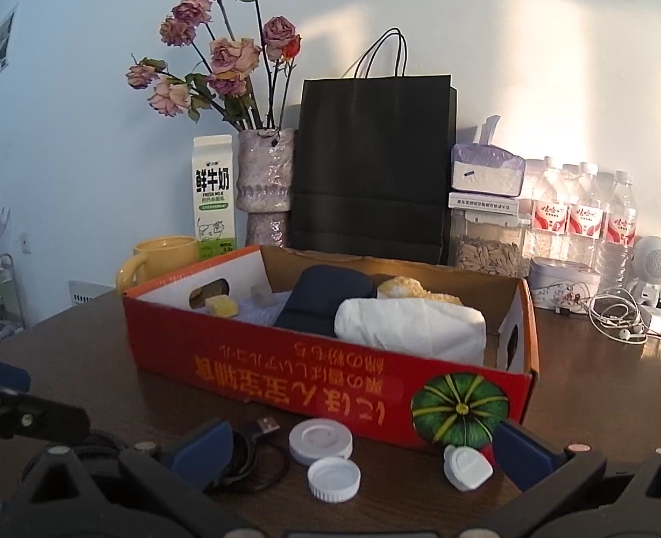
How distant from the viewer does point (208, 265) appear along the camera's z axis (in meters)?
0.427

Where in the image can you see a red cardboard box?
(308,370)

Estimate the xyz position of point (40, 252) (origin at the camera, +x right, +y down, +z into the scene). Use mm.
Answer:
(-1152, -111, 1281)

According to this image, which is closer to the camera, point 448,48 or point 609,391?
point 609,391

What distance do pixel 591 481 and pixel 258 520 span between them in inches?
6.85

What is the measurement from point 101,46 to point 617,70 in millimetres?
1313

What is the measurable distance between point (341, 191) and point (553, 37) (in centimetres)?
47.5

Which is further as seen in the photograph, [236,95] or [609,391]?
[236,95]

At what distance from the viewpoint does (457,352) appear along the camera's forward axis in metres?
0.285

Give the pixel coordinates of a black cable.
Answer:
(250,456)

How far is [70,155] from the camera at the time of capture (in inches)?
42.74

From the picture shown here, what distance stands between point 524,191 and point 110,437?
0.645 m

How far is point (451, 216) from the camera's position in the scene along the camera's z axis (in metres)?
0.589

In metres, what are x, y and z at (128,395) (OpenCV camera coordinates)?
(-0.172, 0.099, 0.294)

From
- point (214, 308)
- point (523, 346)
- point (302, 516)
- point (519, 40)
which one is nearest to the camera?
point (302, 516)

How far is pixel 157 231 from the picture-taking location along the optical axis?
38.41 inches

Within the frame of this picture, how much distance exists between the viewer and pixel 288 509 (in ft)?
0.615

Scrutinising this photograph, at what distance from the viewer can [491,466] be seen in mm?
215

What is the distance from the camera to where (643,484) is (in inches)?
2.07
